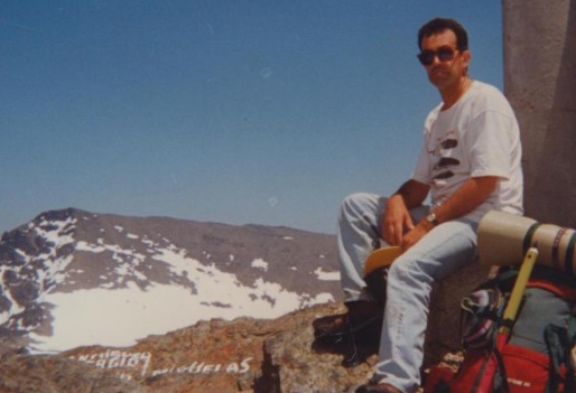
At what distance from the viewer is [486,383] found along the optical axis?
4484mm

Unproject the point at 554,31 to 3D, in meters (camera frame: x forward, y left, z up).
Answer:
(6.11, -2.64, 1.63)

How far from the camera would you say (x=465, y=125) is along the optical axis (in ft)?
17.6

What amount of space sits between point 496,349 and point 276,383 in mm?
2169

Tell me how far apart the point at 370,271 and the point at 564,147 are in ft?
7.71

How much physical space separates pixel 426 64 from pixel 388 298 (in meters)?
2.05

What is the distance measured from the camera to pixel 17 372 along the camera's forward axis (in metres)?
5.58

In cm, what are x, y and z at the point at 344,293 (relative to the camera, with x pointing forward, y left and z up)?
(585, -51, -85)

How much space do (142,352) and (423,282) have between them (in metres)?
6.46

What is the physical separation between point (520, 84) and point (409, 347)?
2984 mm

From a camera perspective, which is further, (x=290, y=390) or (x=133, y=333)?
(x=133, y=333)

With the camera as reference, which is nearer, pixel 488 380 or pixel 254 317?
pixel 488 380

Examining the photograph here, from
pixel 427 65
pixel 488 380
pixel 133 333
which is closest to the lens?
pixel 488 380

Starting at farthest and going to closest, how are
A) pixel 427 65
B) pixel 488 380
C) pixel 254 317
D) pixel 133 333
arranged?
1. pixel 133 333
2. pixel 254 317
3. pixel 427 65
4. pixel 488 380

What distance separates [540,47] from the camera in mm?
6144

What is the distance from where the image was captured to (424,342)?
541cm

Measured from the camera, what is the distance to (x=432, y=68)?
550cm

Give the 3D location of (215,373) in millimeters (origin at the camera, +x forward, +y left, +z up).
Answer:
(8903, 877, -2249)

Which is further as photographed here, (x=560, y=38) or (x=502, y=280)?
(x=560, y=38)

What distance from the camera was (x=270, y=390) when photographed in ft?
21.7

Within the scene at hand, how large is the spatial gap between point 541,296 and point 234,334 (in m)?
6.12

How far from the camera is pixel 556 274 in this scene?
503 centimetres

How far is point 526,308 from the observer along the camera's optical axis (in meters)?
4.76
